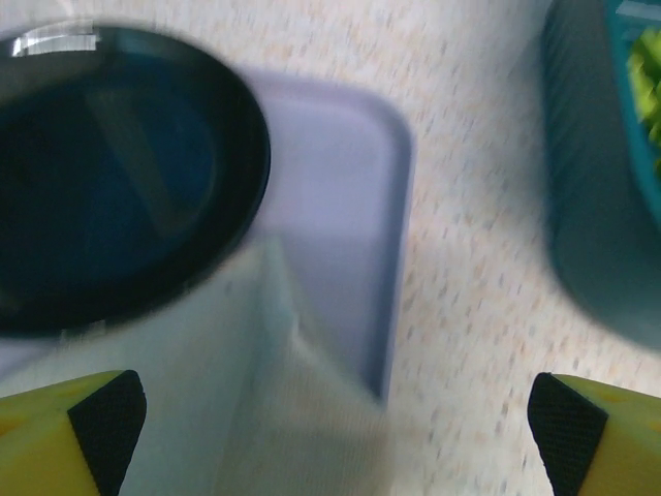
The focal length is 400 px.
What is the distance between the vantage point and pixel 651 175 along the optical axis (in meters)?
0.117

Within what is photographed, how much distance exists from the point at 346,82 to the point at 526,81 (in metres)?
0.103

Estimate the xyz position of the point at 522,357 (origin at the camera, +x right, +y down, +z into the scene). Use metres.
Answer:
(0.076, 0.043, 0.158)

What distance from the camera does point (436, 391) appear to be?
0.150m

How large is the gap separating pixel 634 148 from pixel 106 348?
0.592 feet

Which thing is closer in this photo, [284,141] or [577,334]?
[577,334]

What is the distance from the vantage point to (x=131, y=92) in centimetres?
18.8

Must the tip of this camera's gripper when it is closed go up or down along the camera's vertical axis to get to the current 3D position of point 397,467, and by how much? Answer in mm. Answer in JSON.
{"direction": "down", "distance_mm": 42}

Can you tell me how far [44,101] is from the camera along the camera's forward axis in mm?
182

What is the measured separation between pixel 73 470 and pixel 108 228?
0.109 m

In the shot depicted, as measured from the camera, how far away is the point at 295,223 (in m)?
0.172

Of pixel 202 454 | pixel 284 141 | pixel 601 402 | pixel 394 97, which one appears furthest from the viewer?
pixel 394 97

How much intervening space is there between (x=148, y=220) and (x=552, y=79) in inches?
8.30

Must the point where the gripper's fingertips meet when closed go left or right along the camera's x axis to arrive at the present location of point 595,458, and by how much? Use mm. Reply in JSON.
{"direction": "right", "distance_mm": 46}

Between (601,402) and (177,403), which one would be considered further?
(177,403)

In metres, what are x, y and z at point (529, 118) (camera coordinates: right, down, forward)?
(0.106, -0.069, 0.213)

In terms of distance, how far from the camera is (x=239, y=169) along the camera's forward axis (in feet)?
0.553

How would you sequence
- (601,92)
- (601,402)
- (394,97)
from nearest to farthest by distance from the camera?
(601,402)
(601,92)
(394,97)

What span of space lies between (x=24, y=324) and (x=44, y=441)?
0.271ft

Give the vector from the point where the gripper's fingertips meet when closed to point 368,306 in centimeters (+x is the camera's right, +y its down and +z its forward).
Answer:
(1.4, -1.1, 6.5)

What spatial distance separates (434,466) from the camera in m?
0.139

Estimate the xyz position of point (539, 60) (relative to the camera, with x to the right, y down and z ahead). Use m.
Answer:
(0.124, -0.110, 0.235)

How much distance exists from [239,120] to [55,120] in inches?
3.31

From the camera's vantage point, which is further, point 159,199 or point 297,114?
point 297,114

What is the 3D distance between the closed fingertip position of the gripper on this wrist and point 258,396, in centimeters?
1.8

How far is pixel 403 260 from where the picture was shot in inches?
6.70

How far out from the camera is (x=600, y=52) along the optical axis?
152mm
